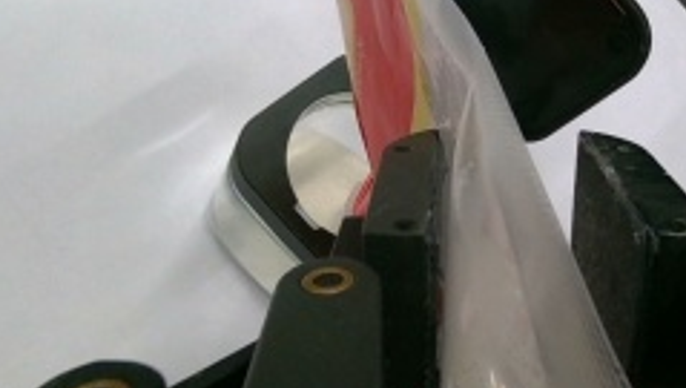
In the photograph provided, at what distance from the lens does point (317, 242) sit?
20.6 cm

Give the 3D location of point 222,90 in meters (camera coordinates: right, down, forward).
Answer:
(-0.054, -0.048, 0.298)

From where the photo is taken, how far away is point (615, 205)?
3.36 inches

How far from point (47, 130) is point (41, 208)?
32 millimetres

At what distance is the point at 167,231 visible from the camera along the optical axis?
273 millimetres

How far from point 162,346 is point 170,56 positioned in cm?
12.7

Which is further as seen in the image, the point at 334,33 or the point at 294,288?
the point at 334,33

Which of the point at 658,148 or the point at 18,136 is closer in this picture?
the point at 18,136

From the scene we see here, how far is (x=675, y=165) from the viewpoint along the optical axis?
37.0 centimetres

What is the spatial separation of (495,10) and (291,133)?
80 millimetres

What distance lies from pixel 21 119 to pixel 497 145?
0.231 meters

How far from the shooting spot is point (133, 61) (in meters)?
0.289

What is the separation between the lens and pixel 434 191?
0.092 meters

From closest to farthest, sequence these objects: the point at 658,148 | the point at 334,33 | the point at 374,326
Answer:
1. the point at 374,326
2. the point at 334,33
3. the point at 658,148

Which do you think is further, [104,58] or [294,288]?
[104,58]

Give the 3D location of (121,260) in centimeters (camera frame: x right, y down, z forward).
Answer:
(-8.6, 2.6, 26.5)

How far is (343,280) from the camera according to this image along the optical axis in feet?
0.256

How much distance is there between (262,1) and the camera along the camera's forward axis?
1.038ft

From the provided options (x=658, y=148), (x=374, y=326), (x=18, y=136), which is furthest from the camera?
(x=658, y=148)

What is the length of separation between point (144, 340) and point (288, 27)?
0.159 meters

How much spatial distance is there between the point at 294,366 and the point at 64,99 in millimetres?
245

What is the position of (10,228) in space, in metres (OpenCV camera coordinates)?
(-0.124, 0.013, 0.258)

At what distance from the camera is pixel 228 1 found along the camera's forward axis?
0.311 meters
